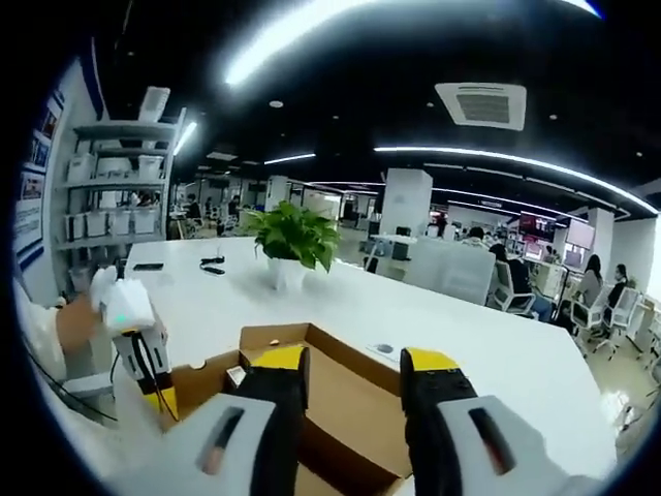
Query: Could you tell me the width of the white pot (millimetres)?
Result: 124
